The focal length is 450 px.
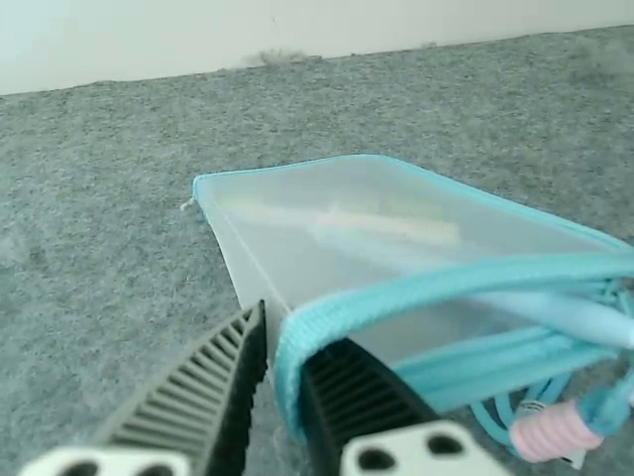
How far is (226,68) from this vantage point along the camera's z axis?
383 mm

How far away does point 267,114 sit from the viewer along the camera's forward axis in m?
0.321

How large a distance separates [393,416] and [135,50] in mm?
375

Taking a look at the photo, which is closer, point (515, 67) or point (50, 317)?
point (50, 317)

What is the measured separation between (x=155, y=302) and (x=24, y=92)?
0.820 ft

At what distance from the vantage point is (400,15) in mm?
391

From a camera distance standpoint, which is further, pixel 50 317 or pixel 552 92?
pixel 552 92

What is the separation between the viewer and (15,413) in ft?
0.634

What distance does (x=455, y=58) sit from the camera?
1.150 ft

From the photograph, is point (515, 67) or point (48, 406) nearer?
point (48, 406)

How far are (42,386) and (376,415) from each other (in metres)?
0.180

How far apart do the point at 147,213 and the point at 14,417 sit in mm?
120

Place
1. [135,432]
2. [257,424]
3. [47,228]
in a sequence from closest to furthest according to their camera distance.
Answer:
[135,432] → [257,424] → [47,228]

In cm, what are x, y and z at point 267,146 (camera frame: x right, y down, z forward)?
(-3.1, -6.3, 29.9)

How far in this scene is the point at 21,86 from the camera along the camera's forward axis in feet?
1.174

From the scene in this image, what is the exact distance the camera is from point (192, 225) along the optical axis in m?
0.253

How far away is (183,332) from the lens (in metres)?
0.212

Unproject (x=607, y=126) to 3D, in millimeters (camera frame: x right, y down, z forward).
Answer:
(191, -74, 292)

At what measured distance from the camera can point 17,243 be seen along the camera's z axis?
25.2cm

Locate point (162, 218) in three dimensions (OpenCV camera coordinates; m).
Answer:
(-0.088, -0.012, 0.258)

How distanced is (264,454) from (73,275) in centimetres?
13.9

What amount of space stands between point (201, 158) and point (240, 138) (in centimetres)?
3.1

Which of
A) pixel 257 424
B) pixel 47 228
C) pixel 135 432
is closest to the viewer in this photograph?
pixel 135 432
